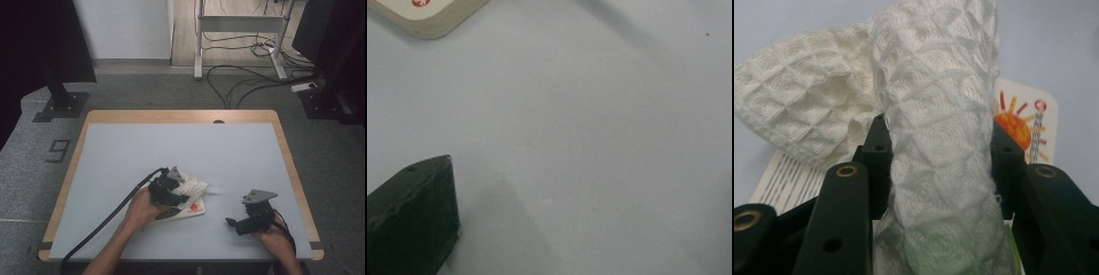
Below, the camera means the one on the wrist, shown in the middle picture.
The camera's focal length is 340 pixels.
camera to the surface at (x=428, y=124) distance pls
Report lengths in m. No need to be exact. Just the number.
0.12
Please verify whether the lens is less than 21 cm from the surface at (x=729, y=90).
Yep
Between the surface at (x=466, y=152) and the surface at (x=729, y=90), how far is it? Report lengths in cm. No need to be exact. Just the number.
9
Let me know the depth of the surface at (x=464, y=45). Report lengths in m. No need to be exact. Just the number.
0.14
